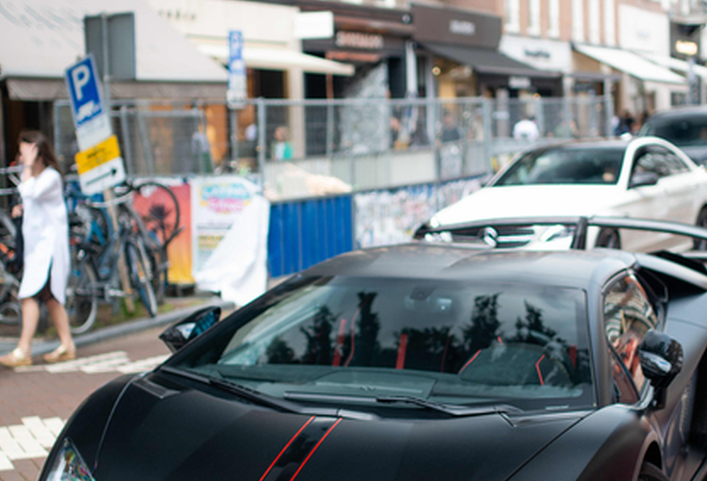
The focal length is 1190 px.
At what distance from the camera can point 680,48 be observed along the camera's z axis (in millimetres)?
52496

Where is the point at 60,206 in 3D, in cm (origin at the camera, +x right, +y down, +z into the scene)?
(-232, -27, 953)

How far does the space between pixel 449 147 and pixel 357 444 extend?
14838 millimetres

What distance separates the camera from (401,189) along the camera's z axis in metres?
16.4

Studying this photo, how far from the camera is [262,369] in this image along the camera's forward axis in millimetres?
4160

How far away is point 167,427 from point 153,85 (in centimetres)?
1414

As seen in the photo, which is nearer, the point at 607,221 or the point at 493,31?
the point at 607,221

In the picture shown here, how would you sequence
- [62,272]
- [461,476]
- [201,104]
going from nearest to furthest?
[461,476]
[62,272]
[201,104]

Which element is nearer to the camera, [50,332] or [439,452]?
[439,452]

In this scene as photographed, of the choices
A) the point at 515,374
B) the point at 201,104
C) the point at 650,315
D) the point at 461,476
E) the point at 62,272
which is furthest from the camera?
the point at 201,104

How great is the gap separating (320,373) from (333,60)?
23.4m

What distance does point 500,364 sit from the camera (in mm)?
3934

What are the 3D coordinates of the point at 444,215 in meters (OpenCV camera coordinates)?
(0.93, -0.26, 12.11)

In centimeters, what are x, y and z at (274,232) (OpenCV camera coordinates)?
(-89, -9, 1340)

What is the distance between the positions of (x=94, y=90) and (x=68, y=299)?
197 centimetres

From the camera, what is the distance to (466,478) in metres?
3.17

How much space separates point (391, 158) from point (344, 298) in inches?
471

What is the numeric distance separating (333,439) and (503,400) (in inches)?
24.8

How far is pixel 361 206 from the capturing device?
15.3 meters

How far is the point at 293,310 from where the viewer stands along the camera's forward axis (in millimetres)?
4503

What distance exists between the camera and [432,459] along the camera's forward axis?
3.26 metres

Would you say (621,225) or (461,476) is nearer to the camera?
(461,476)

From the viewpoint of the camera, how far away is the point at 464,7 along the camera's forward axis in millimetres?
33489
